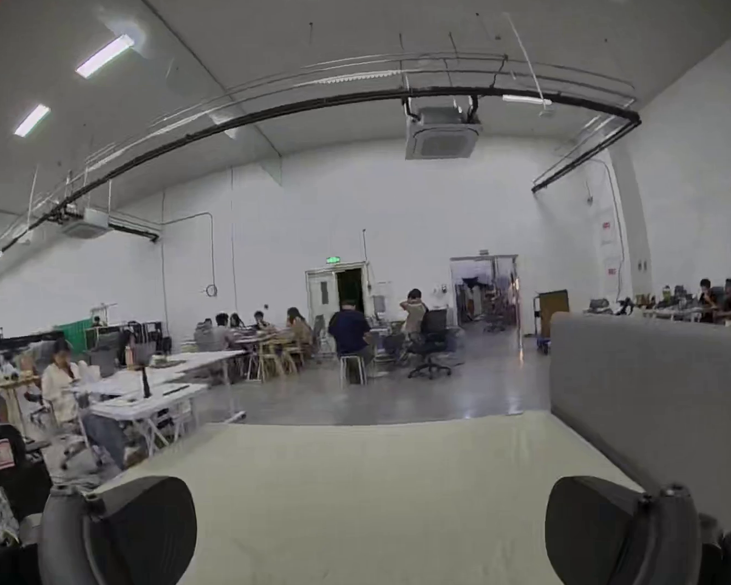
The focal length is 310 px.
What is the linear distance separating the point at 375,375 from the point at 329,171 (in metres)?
5.410

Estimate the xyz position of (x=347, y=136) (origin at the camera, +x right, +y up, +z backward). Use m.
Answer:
(-0.444, 3.927, -7.282)

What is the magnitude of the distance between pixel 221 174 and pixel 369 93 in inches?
247.06

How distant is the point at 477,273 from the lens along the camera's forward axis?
24.427 ft

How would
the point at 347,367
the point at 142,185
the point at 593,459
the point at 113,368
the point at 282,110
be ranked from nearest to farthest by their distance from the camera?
the point at 593,459 < the point at 113,368 < the point at 282,110 < the point at 347,367 < the point at 142,185

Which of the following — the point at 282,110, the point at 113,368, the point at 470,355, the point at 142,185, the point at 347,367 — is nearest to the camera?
the point at 113,368

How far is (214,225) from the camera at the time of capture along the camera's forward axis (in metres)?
7.971

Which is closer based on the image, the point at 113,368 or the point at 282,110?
the point at 113,368

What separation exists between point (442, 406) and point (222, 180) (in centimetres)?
821.5

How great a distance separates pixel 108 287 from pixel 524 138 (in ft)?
44.867

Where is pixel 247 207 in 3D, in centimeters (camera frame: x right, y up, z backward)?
(-314.6, 233.2, -787.4)

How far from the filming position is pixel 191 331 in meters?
7.960

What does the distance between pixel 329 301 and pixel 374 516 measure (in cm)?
689.5

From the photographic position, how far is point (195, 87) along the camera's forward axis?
4.079 m

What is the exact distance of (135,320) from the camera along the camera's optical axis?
824.8 centimetres

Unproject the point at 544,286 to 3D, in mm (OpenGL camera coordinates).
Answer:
(4473, 244, -6999)

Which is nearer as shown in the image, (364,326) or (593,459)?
(593,459)

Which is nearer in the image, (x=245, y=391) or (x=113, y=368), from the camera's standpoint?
(x=113, y=368)

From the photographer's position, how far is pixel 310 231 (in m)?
7.671

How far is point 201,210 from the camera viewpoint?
26.381 ft

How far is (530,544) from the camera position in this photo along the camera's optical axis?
20.51 inches

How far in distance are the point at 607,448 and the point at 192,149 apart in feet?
28.498

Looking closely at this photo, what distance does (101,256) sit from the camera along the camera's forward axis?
8.556m
